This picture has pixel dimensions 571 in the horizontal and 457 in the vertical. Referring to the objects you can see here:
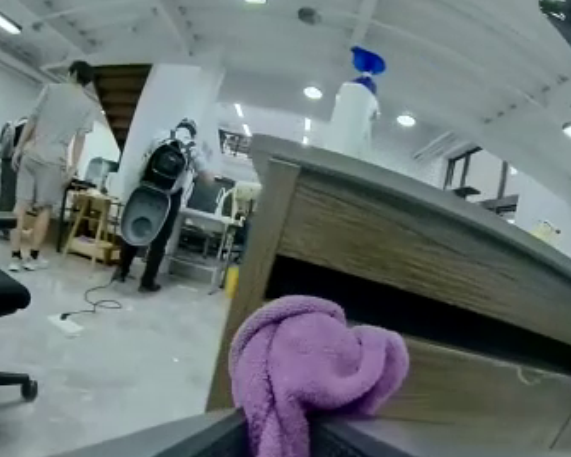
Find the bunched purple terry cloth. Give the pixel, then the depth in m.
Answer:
(311, 376), 0.085 m

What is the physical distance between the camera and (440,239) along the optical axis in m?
0.154

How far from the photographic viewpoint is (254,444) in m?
0.080

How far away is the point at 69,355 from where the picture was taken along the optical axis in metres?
0.805

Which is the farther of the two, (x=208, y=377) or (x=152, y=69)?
(x=152, y=69)

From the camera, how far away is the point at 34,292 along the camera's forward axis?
121.9 centimetres

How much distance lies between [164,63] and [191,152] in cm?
213.9

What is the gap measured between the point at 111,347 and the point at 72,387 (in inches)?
14.49

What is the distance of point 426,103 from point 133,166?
11.912 ft

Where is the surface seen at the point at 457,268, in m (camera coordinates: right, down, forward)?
(0.113, 0.022, 0.152)

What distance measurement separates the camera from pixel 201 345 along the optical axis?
4.350 ft

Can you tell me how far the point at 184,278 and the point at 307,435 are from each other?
288.2cm

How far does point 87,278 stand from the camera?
1.794m

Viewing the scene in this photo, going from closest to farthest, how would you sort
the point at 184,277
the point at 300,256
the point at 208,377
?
the point at 300,256 → the point at 208,377 → the point at 184,277

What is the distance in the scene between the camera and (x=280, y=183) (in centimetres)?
15.3

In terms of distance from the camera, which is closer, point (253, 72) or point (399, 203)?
point (399, 203)

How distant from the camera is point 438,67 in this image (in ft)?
7.767

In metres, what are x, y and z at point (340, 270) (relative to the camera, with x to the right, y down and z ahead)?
(0.033, 0.024, 0.151)
